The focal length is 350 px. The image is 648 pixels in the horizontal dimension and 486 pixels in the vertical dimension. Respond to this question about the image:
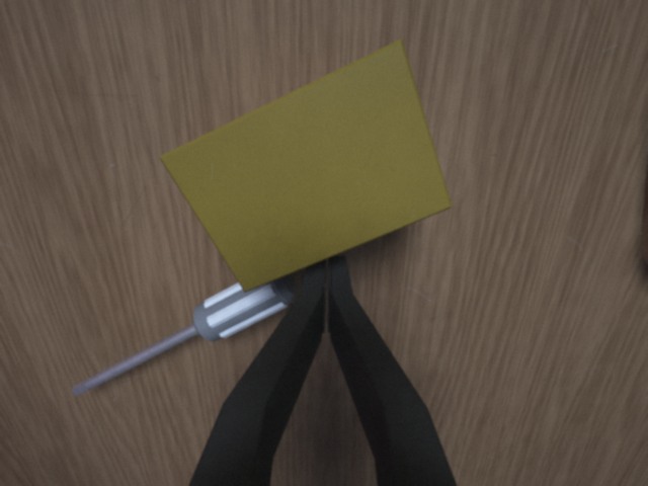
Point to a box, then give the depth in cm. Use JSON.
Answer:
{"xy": [315, 170], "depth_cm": 10.7}

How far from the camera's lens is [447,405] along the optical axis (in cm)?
22.4

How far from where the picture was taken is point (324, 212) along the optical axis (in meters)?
0.112

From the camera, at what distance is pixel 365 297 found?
0.188m

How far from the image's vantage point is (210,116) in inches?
5.82

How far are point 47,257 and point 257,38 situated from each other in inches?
5.64

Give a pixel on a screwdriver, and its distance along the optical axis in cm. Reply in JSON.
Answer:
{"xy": [210, 323], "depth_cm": 16.5}

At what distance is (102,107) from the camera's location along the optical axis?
0.475ft

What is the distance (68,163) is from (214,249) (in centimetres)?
7.2

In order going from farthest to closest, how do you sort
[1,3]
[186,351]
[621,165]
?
[186,351]
[621,165]
[1,3]

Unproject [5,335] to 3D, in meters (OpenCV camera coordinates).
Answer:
(-0.171, 0.050, 0.189)

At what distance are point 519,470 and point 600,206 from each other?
0.654ft

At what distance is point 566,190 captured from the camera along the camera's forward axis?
0.550 ft

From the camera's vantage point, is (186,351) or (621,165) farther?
(186,351)

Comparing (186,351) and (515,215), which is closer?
(515,215)

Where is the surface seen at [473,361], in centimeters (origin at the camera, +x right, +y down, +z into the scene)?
(8.9, 7.1, 20.9)

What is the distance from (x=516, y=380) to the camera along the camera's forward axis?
0.712 feet

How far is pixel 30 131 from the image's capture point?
0.147 metres

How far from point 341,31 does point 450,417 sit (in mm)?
228
